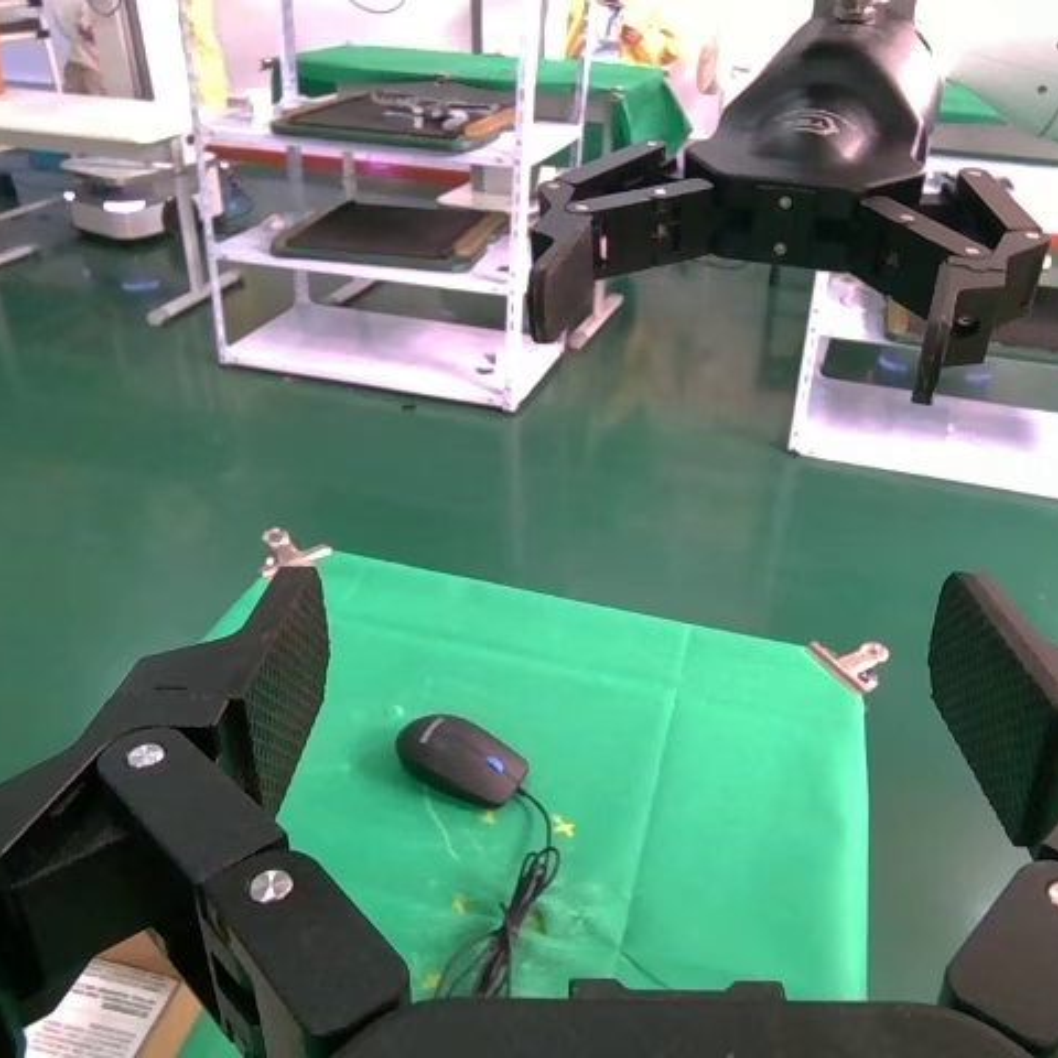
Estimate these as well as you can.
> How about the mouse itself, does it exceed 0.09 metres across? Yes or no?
no
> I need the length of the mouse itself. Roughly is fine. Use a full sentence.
The physical length of the mouse itself comes to roughly 0.10 metres.
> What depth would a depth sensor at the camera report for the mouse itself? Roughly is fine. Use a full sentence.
The mouse itself lies at roughly 0.73 metres from the camera.
